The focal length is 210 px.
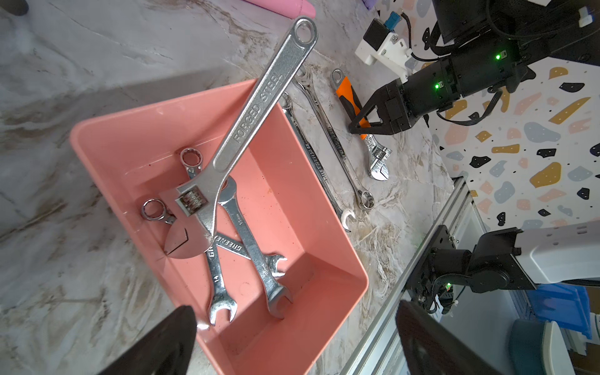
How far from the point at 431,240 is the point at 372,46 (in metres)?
0.38

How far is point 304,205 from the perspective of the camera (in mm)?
246

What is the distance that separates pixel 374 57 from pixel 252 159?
22.6cm

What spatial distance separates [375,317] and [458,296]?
267mm

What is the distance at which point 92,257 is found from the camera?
179 millimetres

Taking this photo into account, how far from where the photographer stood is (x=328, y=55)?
1.282 feet

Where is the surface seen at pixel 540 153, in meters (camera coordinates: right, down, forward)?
(0.562, -0.088, 0.484)

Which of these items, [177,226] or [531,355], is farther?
[531,355]

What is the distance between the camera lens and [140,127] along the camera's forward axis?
6.23 inches

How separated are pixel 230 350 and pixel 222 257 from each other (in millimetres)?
90

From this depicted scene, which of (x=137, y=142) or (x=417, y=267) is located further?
(x=417, y=267)

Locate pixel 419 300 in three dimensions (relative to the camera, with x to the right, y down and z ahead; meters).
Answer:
(0.227, 0.185, 0.388)

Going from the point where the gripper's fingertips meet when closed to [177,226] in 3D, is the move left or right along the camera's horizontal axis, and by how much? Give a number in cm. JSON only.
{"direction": "left", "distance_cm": 11.1}

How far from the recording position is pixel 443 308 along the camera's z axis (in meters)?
0.44

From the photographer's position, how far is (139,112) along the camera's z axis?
143 mm

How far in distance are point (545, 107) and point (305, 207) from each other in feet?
1.93

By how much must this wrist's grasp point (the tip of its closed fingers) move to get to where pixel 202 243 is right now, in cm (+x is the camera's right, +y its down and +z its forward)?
(-9.1, -0.6, 10.6)

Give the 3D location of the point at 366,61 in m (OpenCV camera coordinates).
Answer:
(0.103, -0.186, 0.315)

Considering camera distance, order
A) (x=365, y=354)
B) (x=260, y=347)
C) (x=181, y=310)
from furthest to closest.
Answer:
(x=365, y=354)
(x=260, y=347)
(x=181, y=310)

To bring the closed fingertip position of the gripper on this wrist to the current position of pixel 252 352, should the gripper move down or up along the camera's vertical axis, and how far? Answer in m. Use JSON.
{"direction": "down", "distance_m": 0.109}

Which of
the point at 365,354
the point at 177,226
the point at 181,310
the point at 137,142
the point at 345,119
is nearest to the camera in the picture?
the point at 181,310

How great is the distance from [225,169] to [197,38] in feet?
0.58

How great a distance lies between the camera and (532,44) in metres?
0.21

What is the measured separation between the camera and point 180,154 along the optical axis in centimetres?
22.3

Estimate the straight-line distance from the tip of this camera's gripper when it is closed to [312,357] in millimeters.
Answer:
122

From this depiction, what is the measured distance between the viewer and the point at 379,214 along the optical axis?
15.44 inches

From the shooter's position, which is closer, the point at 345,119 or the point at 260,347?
the point at 260,347
